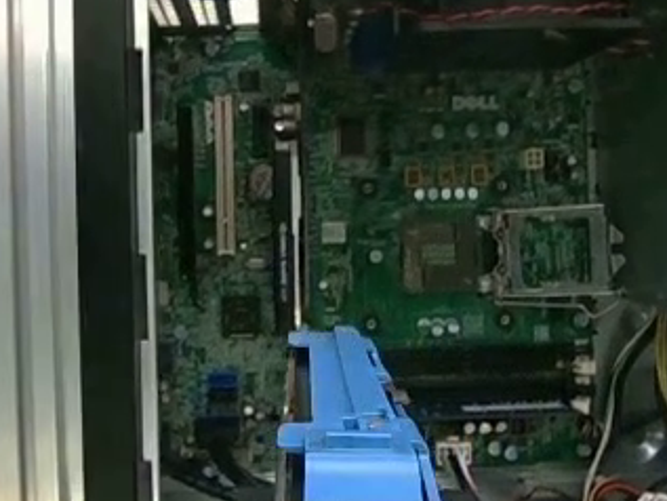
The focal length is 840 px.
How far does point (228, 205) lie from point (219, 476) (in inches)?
5.48

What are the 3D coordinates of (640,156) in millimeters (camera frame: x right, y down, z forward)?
(155, -48, 426)

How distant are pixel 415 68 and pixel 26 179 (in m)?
0.227

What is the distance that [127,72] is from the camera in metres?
0.300

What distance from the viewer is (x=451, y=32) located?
327mm

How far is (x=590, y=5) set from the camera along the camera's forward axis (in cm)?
32.4

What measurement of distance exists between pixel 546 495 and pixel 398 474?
38.4cm

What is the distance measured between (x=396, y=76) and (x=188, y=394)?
0.686 ft

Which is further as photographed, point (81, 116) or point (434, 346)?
point (434, 346)

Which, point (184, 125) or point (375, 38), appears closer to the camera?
point (375, 38)

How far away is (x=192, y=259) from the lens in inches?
17.77

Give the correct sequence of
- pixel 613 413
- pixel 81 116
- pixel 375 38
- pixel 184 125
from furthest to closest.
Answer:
pixel 613 413, pixel 184 125, pixel 375 38, pixel 81 116

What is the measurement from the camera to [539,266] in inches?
18.55

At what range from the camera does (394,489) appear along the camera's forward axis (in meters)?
0.129

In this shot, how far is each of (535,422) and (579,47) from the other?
21.3cm

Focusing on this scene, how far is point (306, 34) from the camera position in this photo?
0.450m

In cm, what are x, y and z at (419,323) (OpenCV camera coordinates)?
(4.7, 4.0, 46.8)

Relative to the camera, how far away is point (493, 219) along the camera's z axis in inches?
18.24

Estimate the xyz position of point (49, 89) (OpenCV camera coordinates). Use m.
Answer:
(-0.162, -0.092, 0.465)

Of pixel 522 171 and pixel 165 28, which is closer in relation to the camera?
pixel 165 28

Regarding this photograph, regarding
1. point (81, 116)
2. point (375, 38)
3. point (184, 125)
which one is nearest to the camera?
point (81, 116)

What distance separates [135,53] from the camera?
30.1 cm

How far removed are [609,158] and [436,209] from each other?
9.8 cm
